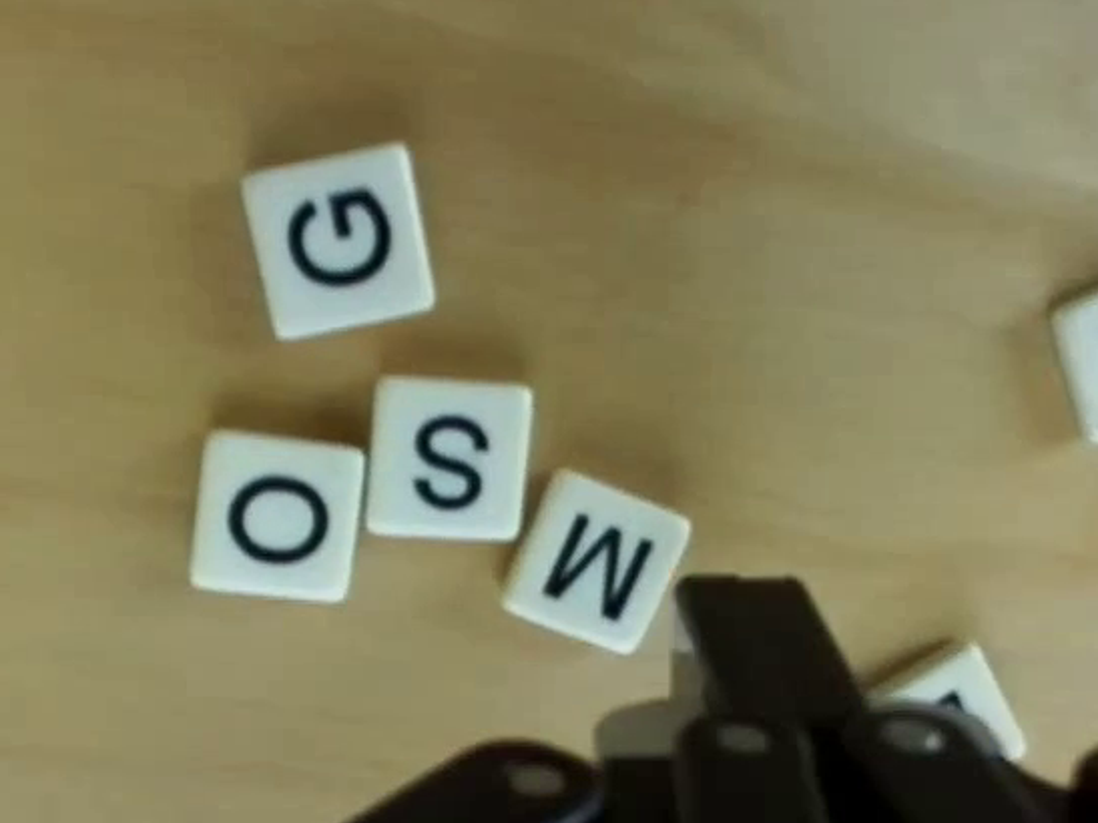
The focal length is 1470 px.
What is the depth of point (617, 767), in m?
0.133
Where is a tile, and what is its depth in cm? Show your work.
Location: (328, 209)
Opposite edges: (322, 159), (356, 326)
Apparent size = √((356 − 322)² + (326 − 159)²) = 170 px
Real size ≈ 1.9 cm
Distance = focal length × real size ÷ apparent size = 1470 × 1.9 ÷ 170 = 16.4 cm
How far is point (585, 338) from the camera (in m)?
0.177
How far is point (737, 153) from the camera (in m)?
0.173
